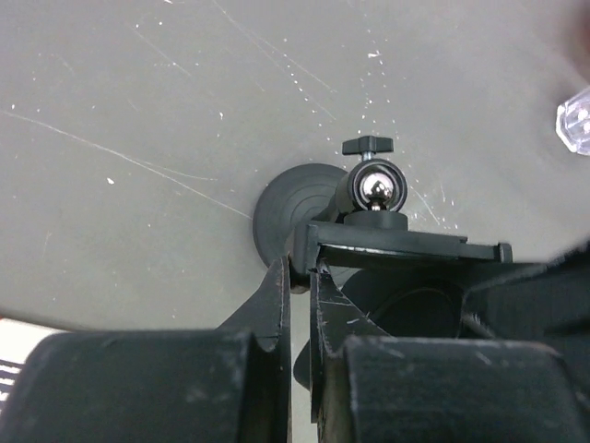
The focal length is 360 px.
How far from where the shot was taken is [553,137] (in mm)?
365

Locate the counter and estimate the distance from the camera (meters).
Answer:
(138, 111), 0.323 meters

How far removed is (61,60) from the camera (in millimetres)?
321

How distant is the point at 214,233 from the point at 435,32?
300mm

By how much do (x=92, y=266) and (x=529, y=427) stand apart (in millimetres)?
335

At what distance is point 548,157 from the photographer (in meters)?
0.362

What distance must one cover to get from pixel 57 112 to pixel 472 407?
38.2 cm

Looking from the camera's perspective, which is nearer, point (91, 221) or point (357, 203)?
point (357, 203)

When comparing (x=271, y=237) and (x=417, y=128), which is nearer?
(x=271, y=237)

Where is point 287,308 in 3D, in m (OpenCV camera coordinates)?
(-0.003, 0.023, 0.094)

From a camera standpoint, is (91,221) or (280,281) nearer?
(280,281)

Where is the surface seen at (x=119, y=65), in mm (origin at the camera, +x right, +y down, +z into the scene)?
(-165, -143, 326)

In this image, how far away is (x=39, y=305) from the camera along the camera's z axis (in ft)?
0.961

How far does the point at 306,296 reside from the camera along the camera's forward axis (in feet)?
0.335

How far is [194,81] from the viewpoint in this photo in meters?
0.332

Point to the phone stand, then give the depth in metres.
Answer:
[293,198], 0.320 metres

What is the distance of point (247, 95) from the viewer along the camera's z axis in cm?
33.6

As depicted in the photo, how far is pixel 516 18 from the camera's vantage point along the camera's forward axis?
37.8cm

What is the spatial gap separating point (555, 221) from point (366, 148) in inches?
11.58
